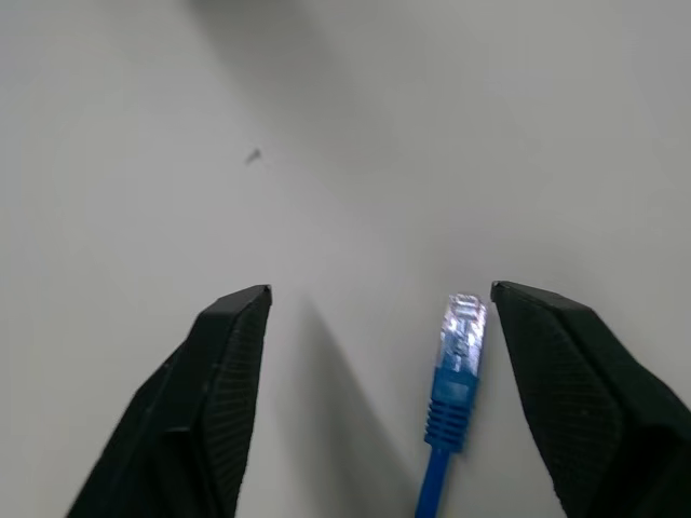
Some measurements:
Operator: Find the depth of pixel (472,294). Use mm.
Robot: about 115 mm
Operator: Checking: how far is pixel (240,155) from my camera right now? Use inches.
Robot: about 5.9 in
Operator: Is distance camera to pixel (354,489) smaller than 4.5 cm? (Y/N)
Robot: N
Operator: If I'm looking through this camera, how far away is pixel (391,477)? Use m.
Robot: about 0.107 m
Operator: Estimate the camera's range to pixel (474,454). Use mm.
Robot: about 105 mm
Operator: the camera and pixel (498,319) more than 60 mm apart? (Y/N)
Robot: Y
